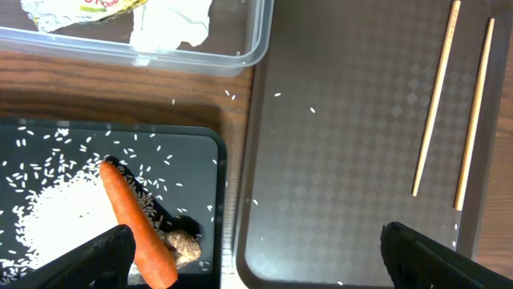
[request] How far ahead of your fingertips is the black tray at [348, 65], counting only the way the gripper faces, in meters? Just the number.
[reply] 0.243
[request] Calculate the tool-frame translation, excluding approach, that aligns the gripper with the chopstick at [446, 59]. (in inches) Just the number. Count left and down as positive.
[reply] [-9.1, -1.0]
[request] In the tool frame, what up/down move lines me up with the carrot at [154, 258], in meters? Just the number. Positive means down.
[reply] +0.130
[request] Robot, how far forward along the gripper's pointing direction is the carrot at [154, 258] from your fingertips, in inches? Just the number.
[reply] 3.9
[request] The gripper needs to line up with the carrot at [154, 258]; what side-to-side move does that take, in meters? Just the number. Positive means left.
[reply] +0.097
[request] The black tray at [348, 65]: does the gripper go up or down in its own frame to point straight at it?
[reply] up
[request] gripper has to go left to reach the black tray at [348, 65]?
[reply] nope
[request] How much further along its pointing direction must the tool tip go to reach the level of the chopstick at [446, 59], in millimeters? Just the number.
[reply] 262
